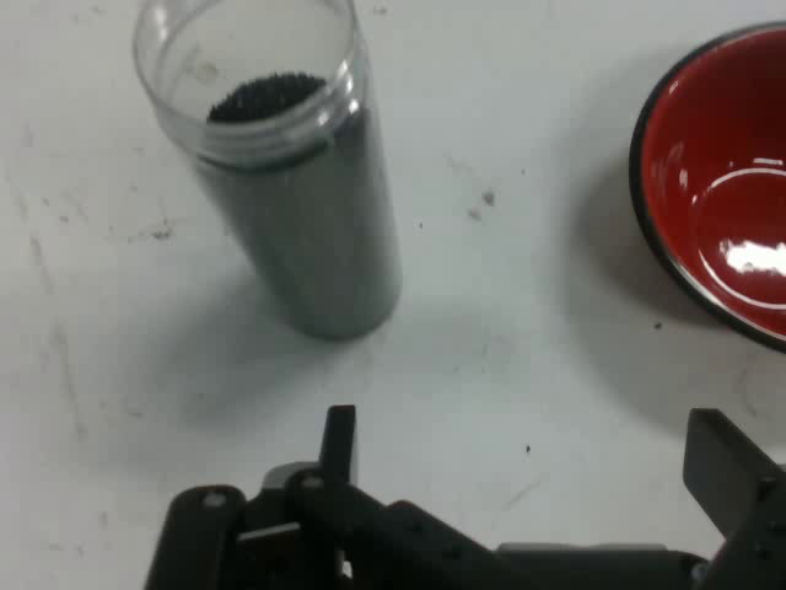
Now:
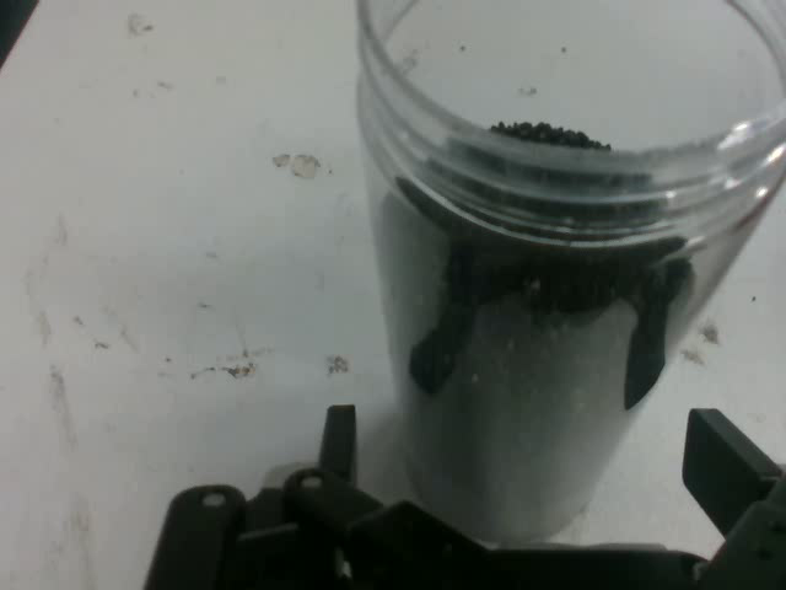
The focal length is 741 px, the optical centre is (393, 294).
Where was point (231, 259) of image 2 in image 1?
[153, 153]
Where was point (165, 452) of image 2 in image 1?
[113, 291]
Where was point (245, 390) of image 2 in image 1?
[166, 248]
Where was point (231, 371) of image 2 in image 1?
[156, 236]
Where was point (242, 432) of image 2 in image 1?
[165, 276]
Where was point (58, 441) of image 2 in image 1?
[40, 286]
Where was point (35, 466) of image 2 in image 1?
[26, 303]
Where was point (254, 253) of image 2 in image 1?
[170, 147]
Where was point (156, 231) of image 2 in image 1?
[96, 132]
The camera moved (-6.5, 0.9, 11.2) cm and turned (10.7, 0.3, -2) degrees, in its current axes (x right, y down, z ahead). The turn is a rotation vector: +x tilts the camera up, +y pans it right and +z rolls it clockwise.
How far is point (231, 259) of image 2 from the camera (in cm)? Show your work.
In image 1: (153, 153)
Lens distortion: small
With the camera's turn undone = (153, 153) rotated by (-10.7, -0.3, 2) degrees = (156, 285)
Shift in x = 156 - 231 = -75 px
Pixels from centre = 156 - 393 = -237 px
Depth = (focal length * move right - pixels from centre * move ahead) / shift = (741 * (-6.5) - (-237) * 11.2) / (-75) = (-4816.5 - (-2654.4)) / (-75) = -2162.1 / (-75) = 28.8 cm
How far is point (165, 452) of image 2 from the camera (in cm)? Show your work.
In image 1: (113, 291)
Lens distortion: small
With the camera's turn undone = (113, 291) rotated by (-10.7, -0.3, 2) degrees = (102, 421)
Shift in x = 102 - 165 = -63 px
Pixels from centre = 102 - 393 = -291 px
Depth = (focal length * move right - pixels from centre * move ahead) / shift = (741 * (-6.5) - (-291) * 11.2) / (-63) = (-4816.5 - (-3259.2)) / (-63) = -1557.3 / (-63) = 24.7 cm
